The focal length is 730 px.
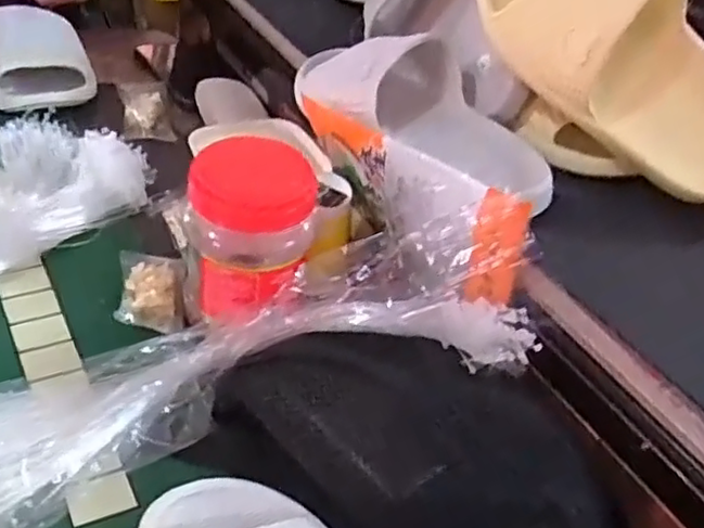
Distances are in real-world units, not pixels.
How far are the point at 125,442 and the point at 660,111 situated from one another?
443 mm

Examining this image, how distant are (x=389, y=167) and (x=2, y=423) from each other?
318 millimetres

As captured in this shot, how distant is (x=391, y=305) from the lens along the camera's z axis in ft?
1.487

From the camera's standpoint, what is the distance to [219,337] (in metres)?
0.477

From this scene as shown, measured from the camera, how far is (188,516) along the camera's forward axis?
0.406 meters

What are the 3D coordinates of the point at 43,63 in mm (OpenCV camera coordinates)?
(-332, -215, 779)

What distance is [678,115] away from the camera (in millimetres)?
555

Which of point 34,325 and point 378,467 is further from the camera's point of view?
point 34,325

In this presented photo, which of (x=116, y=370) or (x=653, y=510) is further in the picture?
(x=116, y=370)

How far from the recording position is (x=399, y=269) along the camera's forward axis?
1.515ft

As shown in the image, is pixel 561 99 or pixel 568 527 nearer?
pixel 568 527

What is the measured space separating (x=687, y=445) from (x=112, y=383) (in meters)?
0.351

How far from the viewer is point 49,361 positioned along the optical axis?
50.4 cm

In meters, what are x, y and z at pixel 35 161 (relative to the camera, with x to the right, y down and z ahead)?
(-0.291, -0.094, 0.657)

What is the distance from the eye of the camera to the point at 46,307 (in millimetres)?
546

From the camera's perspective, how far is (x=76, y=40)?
0.813m

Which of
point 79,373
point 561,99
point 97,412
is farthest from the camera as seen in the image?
point 561,99

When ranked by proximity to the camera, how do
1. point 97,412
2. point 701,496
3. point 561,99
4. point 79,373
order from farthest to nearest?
point 561,99
point 79,373
point 97,412
point 701,496

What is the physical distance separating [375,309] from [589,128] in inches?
8.91

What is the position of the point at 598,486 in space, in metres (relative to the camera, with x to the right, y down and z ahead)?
(0.155, 0.142, 0.467)

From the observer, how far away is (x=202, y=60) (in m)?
0.908

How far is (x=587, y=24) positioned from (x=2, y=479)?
1.572ft

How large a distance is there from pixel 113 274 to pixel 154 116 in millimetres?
256
